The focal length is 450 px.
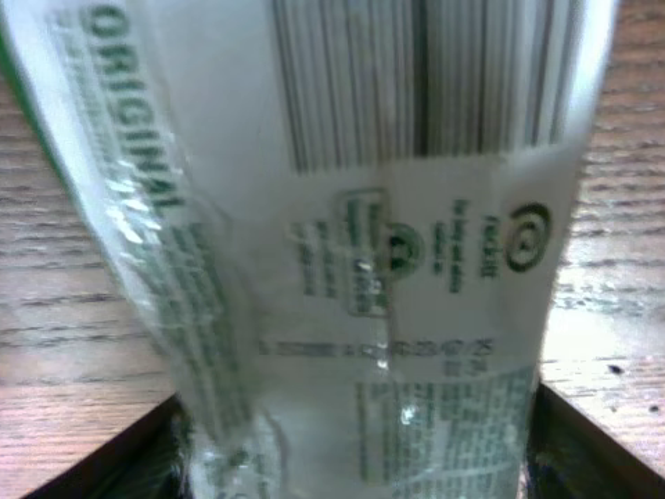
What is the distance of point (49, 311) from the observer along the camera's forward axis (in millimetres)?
89

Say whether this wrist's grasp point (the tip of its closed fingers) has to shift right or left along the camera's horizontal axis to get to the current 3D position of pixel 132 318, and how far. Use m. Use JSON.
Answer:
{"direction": "left", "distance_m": 0.042}

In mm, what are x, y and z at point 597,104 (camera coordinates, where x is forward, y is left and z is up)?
(66, -40, 22)

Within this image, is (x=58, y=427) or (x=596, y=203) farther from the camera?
(x=58, y=427)

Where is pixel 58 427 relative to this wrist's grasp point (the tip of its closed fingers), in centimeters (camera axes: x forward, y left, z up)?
(1.1, 6.6, -0.7)

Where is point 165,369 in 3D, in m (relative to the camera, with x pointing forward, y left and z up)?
(0.095, 0.035, -0.025)

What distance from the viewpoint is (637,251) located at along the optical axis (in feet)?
0.256

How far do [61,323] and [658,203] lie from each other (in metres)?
0.113

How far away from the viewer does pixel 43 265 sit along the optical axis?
3.32 inches

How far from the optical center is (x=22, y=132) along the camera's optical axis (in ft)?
0.239

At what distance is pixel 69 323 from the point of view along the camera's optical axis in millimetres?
91

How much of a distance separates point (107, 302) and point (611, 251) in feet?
0.309

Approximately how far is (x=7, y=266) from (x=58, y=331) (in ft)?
0.053

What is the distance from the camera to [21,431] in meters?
0.107

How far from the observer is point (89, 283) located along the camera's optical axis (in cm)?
8.6

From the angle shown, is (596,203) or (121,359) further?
(121,359)

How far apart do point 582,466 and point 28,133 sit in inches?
3.97

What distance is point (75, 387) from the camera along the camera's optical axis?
0.099 m

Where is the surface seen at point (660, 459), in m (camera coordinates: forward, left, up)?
(0.103, -0.077, -0.049)

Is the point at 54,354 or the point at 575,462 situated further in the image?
the point at 54,354

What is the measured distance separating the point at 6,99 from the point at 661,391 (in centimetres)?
13.4

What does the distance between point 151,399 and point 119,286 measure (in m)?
0.030

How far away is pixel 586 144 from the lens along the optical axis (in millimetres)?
69

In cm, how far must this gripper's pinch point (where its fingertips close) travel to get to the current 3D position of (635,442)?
6.8
